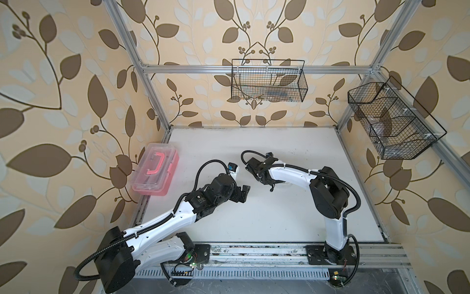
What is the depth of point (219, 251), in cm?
76.5
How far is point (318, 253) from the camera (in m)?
0.753
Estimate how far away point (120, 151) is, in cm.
81.3
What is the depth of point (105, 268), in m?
0.423
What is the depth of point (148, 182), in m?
0.885
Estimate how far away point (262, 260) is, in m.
0.745
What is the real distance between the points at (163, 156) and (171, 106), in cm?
36.9
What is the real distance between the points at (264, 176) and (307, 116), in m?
0.689
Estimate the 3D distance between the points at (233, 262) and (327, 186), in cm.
49.3
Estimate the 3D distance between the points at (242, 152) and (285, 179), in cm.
26.2
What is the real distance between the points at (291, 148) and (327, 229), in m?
0.567
